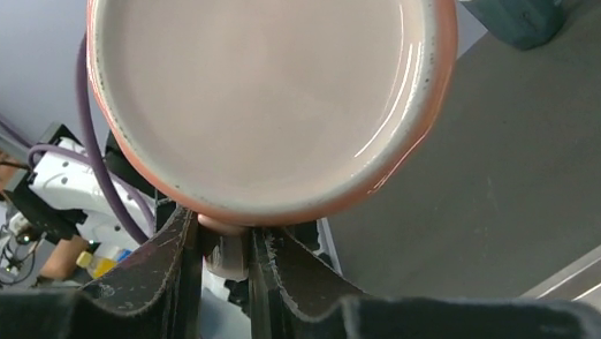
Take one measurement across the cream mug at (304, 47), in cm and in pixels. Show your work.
Physical size ≈ 7.4 cm
Edge pixels: (88, 47), (456, 47)
Size in the image = 456 − 88 = 368 px
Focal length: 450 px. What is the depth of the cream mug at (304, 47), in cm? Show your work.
Depth = focal length × physical size / size in the image = 450 × 7.4 / 368 = 9.0 cm
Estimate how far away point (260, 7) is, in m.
0.09
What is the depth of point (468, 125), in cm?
57.3
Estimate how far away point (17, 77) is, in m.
0.74
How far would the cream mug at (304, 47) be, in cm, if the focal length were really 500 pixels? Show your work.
Depth = focal length × physical size / size in the image = 500 × 7.4 / 368 = 10.1 cm
